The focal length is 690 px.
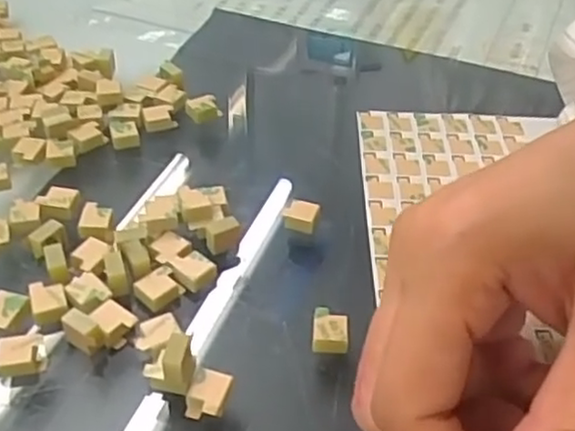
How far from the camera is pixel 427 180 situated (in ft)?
0.871

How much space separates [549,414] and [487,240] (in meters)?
0.038

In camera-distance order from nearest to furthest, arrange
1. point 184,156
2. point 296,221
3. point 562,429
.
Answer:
point 562,429
point 296,221
point 184,156

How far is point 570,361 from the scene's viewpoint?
0.144m

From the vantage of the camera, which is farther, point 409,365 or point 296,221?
point 296,221

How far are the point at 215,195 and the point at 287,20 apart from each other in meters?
0.155

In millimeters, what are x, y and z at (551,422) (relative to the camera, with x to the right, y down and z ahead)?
(54, 42, 140)

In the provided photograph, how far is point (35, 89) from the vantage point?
0.292 m

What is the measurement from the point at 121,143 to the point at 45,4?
0.145 meters

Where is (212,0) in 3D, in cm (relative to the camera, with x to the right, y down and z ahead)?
(-4.1, -11.7, 37.7)

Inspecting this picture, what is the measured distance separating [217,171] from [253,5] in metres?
0.896

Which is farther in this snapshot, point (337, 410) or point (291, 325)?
point (291, 325)

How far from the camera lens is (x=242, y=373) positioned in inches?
7.83

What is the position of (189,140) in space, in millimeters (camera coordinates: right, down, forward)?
(-174, -134, 1237)

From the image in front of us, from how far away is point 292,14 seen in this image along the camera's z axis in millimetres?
367

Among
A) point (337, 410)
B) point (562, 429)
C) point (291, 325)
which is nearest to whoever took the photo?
point (562, 429)

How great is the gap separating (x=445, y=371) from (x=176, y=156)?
1101mm

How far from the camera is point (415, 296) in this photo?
147 millimetres

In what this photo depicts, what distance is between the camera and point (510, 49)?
34.9 centimetres

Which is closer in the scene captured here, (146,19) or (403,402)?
(403,402)

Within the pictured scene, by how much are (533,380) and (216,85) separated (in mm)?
1095

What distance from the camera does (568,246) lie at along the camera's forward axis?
0.474ft

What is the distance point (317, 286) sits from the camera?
0.229 m
